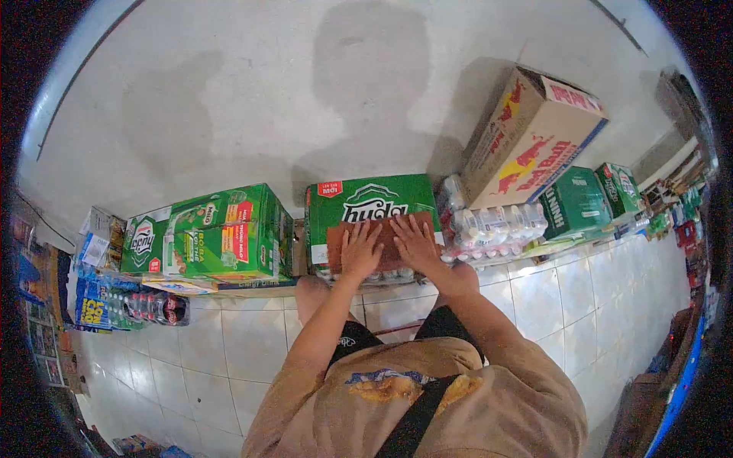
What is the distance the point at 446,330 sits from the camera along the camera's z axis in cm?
49.3

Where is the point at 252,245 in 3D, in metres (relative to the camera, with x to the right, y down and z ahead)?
(-0.300, 0.034, 0.546)

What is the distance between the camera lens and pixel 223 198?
0.58 metres

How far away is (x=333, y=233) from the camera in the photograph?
610 mm

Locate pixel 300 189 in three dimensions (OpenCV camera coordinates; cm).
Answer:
(-21.8, -13.6, 69.8)

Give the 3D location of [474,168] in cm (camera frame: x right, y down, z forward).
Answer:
(26.6, -16.3, 54.1)

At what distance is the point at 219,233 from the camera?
1.793ft

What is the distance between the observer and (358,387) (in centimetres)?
27.1

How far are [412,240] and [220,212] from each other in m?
0.54

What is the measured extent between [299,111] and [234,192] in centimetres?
33.0

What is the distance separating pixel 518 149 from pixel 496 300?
97.4cm

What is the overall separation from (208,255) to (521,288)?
1.40m

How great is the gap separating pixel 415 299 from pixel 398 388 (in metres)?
0.87

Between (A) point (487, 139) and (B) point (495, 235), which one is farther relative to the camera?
(B) point (495, 235)

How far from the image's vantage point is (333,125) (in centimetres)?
47.3

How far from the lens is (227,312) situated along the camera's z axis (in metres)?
1.05

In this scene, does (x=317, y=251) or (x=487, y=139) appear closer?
(x=487, y=139)

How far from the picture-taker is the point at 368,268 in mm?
545

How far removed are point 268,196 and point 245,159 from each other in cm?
13.7

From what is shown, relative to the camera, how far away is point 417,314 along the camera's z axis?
1091 millimetres
